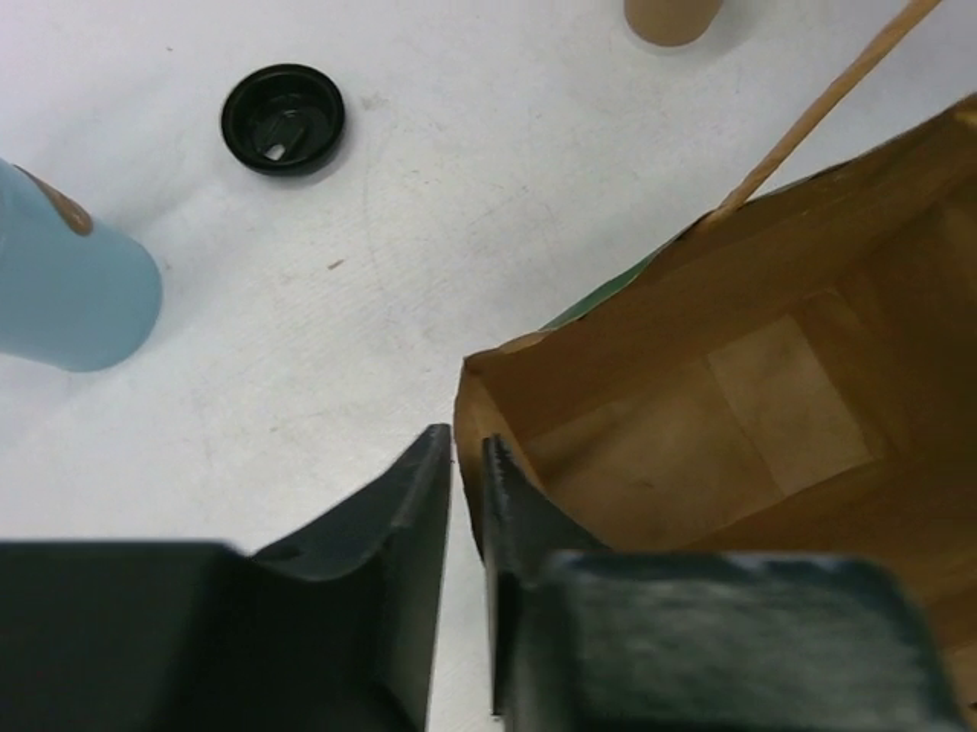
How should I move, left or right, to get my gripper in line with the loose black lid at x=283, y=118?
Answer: Left.
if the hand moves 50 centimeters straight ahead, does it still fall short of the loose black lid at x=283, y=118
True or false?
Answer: False.
